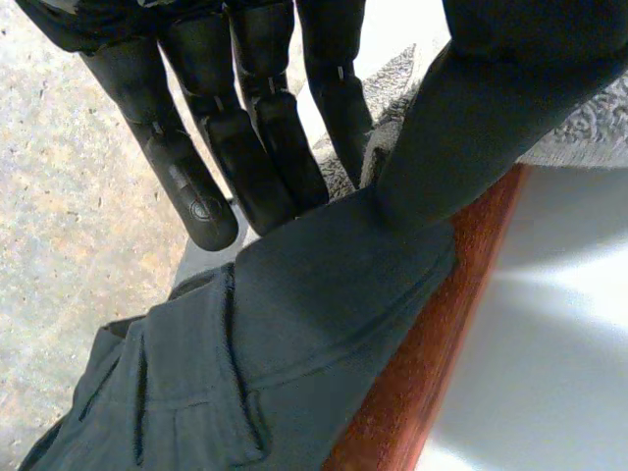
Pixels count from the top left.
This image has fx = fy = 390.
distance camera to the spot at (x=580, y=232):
14.3 centimeters
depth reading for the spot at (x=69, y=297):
46.1 centimeters
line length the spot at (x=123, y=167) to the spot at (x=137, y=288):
15.6 centimeters
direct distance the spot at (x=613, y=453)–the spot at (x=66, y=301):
52.0 centimeters
